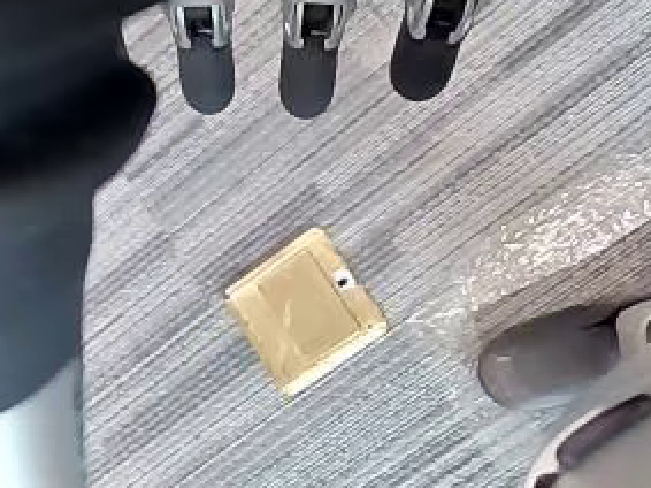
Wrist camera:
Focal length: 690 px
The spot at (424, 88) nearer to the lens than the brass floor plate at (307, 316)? Yes
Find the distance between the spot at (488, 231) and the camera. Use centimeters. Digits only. 59.4
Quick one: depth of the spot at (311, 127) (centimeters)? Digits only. 62.1
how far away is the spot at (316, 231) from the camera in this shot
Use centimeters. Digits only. 61.8
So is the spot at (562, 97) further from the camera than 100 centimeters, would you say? No
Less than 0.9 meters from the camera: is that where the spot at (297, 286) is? Yes
